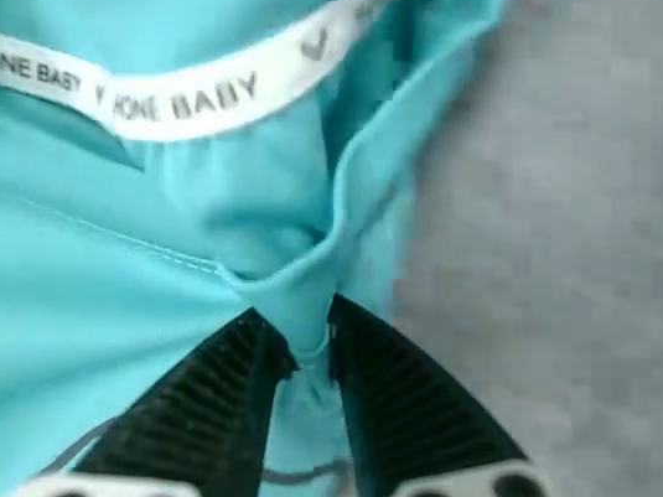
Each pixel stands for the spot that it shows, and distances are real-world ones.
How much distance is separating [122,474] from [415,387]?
49mm

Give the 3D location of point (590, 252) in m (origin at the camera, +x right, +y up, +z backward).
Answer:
(0.067, -0.001, -0.145)

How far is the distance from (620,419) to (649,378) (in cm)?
1.5

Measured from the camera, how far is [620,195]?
0.456ft

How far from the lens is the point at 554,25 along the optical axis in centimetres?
12.8

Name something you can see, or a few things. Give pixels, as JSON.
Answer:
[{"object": "white neck tape", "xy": [181, 83]}]

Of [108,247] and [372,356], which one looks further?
[108,247]

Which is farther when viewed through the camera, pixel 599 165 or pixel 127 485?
pixel 599 165

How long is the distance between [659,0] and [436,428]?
0.108m

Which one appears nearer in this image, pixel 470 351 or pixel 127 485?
pixel 127 485

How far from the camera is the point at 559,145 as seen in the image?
0.136m

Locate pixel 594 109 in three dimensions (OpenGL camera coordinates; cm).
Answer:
(6.3, 3.3, -13.3)

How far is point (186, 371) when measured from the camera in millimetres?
104

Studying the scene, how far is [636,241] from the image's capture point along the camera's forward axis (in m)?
0.143

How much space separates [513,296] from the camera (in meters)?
0.149

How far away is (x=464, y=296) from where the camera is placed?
0.151m

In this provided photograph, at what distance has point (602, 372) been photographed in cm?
15.5
